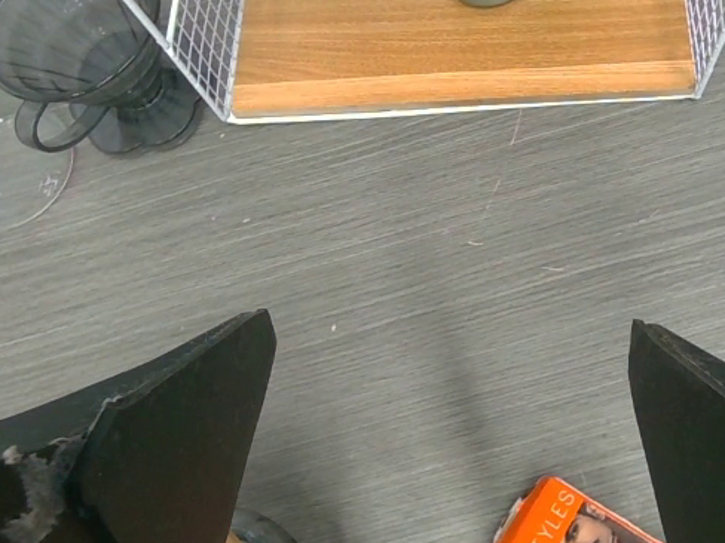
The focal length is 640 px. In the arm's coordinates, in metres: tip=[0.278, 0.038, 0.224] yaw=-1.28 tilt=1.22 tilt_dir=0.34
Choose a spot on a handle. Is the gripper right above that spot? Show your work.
Handle: pixel (28, 112)
Going straight down, the gripper lands at: (506, 419)
Error right in the image ≈ -0.257 m
Error up in the image ≈ 0.160 m
Image right, in the arm's axes = (cos(yaw), sin(yaw)) = (cos(-1.28), sin(-1.28)) = (0.287, -0.958)
Image up, in the arm's axes = (-sin(yaw), cos(yaw)) = (0.958, 0.287)
Move = error right × image right + error up × image up = -0.257 × (0.287, -0.958) + 0.160 × (0.958, 0.287) = (0.080, 0.292) m
Target = tip + move = (0.278, 0.038) + (0.080, 0.292) = (0.358, 0.330) m
Length of the move = √(0.080² + 0.292²) = 0.303 m
Lined up (within 0.02 m)? 0.303 ≥ 0.02, so no
